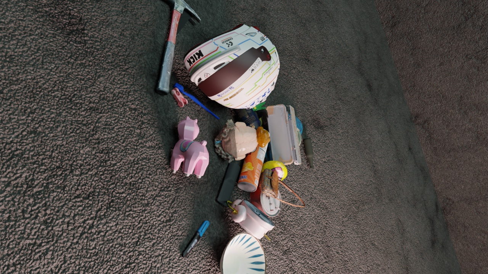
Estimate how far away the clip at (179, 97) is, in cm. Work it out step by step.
Edge pixels: (172, 89), (184, 105)
Real span across the view ≈ 5.9 cm
Span in the image = √((184 - 172)² + (105 - 89)²) = 20 px
Focal length ≈ 350 px
Distance = focal length × real span / span in the image = 350 × 5.9 / 20 = 103.2 cm
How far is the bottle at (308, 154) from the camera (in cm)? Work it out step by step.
Edge pixels: (306, 138), (312, 167)
Real span across the view ≈ 12.3 cm
Span in the image = √((312 - 306)² + (167 - 138)²) = 30 px
Distance = focal length × real span / span in the image = 350 × 12.3 / 30 = 143.5 cm
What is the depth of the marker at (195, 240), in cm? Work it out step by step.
Edge pixels: (208, 220), (183, 256)
Real span across the view ≈ 11.8 cm
Span in the image = √((208 - 183)² + (256 - 220)²) = 44 px
Distance = focal length × real span / span in the image = 350 × 11.8 / 44 = 93.9 cm
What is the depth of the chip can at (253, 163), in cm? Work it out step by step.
Edge pixels: (263, 127), (245, 191)
Real span across the view ≈ 21.8 cm
Span in the image = √((263 - 245)² + (191 - 127)²) = 66 px
Distance = focal length × real span / span in the image = 350 × 21.8 / 66 = 115.6 cm
